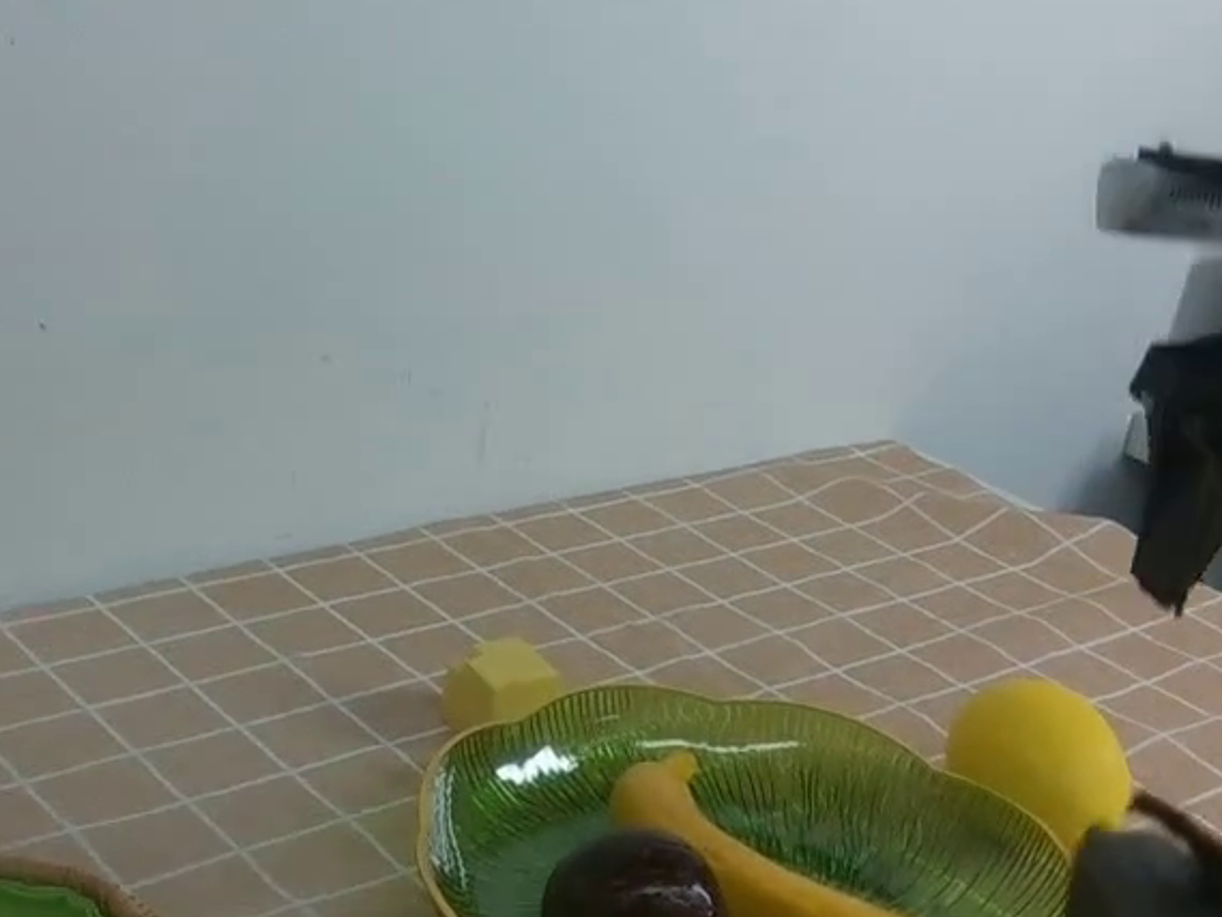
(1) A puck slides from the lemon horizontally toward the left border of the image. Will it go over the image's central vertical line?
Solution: yes
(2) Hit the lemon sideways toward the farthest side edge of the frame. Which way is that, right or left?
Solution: left
